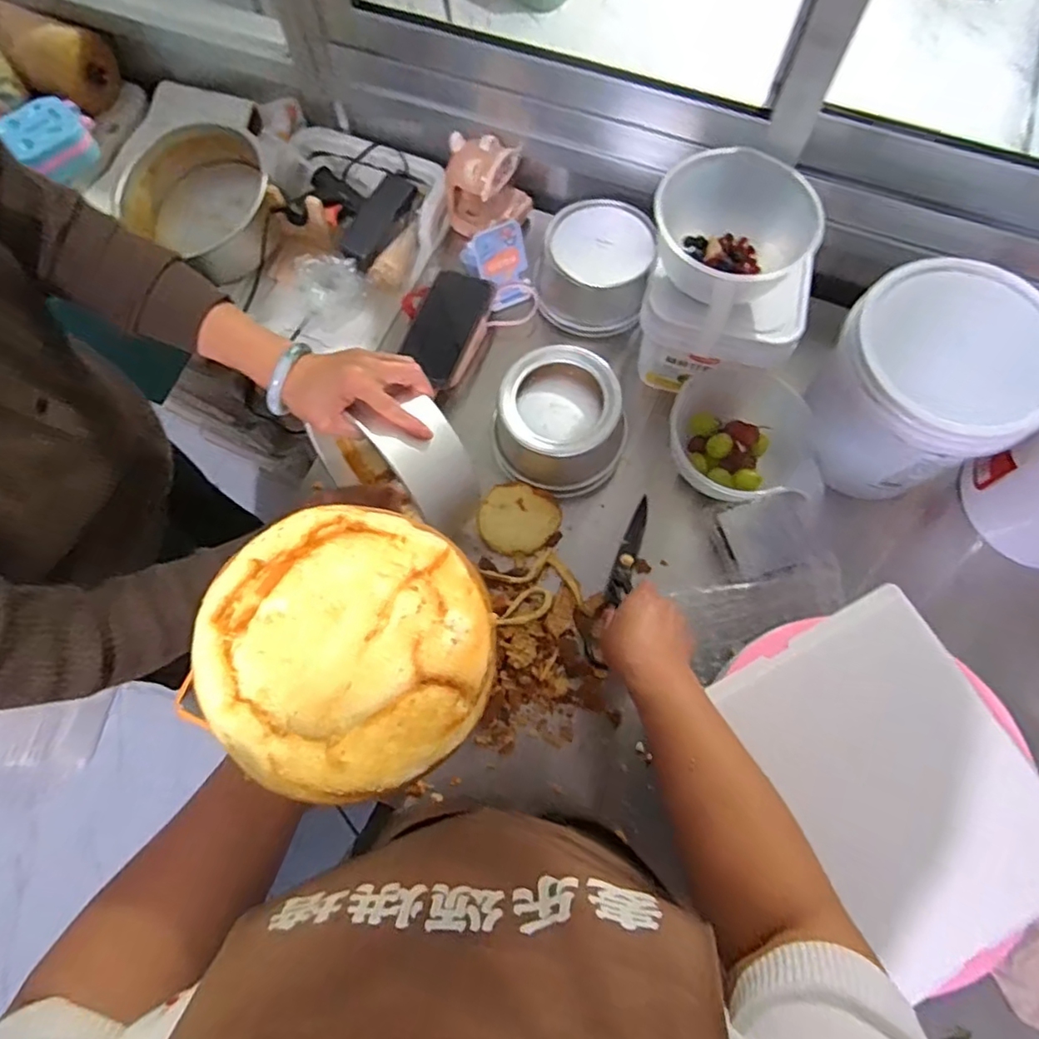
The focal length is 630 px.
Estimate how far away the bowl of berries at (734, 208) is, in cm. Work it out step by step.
Edges: (655, 225), (825, 225)
Physical size ≈ 17.3 cm
Size in pixels = 825 - 655 = 170 px
Depth = focal length · physical size / size in pixels = 630 · 17.3 / 170 = 64.1 cm
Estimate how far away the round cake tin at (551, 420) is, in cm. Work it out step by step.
Edges: (559, 345), (559, 497)
Physical size ≈ 17.5 cm
Size in pixels = 497 - 345 = 152 px
Depth = focal length · physical size / size in pixels = 630 · 17.5 / 152 = 72.5 cm
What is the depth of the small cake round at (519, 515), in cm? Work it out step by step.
Edges: (476, 519), (562, 519)
Physical size ≈ 10.0 cm
Size in pixels = 562 - 476 = 86 px
Depth = focal length · physical size / size in pixels = 630 · 10.0 / 86 = 73.3 cm
